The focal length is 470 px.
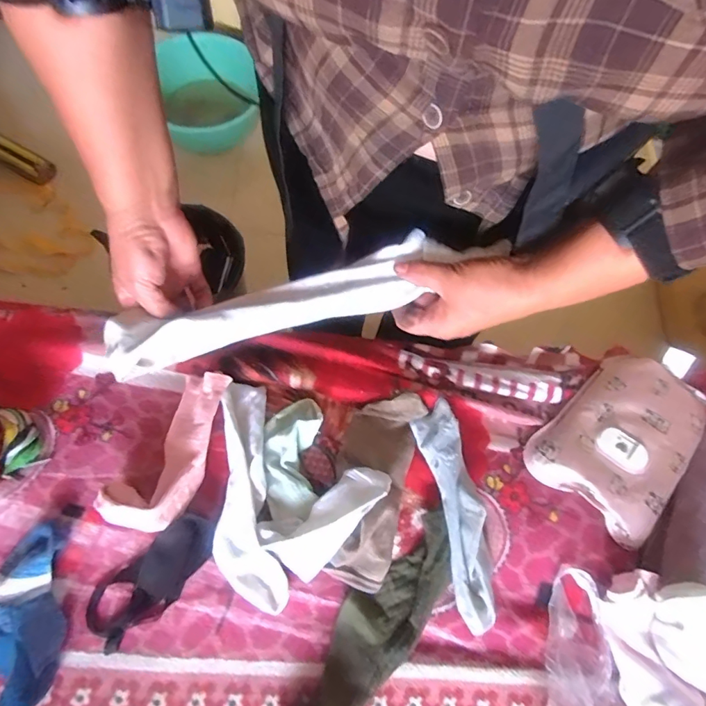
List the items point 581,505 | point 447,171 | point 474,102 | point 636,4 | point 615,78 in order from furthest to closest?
point 581,505
point 447,171
point 474,102
point 615,78
point 636,4

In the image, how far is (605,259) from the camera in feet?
0.989

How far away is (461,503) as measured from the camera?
51.0cm

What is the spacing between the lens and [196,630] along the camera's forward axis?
48.4 cm

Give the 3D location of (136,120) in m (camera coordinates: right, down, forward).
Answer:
(-0.148, -0.159, 0.320)

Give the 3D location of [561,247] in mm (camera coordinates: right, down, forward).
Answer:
(141, -71, 317)

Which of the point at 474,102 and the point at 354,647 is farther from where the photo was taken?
the point at 354,647

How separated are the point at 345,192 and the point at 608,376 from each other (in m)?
0.468

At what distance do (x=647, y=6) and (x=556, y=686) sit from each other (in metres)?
0.580

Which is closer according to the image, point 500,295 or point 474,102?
point 474,102

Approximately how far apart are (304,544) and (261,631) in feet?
0.360

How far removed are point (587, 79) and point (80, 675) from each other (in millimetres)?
622

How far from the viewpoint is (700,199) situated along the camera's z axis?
0.854 ft

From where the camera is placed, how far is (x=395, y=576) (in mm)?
510

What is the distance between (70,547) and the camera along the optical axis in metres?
0.489

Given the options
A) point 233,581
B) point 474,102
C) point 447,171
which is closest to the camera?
point 474,102

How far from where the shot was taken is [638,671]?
1.568 ft

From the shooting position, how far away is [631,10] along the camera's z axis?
14.7 cm

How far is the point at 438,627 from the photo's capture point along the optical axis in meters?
0.513

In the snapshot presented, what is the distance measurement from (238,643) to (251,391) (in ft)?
0.879

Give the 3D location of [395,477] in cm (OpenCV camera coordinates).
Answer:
(4.8, 14.3, 53.9)

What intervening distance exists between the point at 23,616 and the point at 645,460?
2.250 feet

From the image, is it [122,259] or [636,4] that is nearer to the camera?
[636,4]
